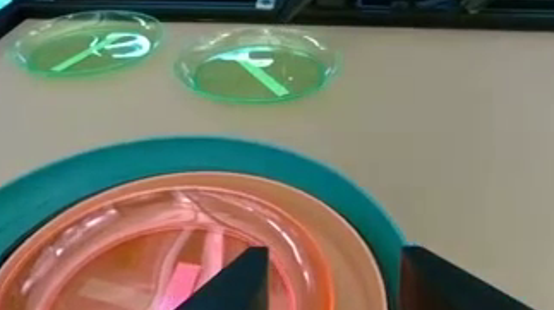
Next, the distance between the spot at (170, 53) and the spot at (522, 23). (in centimeters) Answer in JSON. -> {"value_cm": 37}
Which object has the greater depth, the spot at (549, 41) or the spot at (436, 134)? Answer in JSON. -> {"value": "spot at (549, 41)"}
does the spot at (295, 108) exceed 80 cm in distance from the camera
Answer in JSON. -> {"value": false}
Work out how far the spot at (445, 50) is from the camera's viewpoint. (in centimeters) Answer in JSON. -> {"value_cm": 56}
Quick one: depth of the spot at (170, 53)? (in centimeters) Answer in JSON. -> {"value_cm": 56}
Give me the depth of the spot at (522, 23). (in centimeters) Answer in JSON. -> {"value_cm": 59}
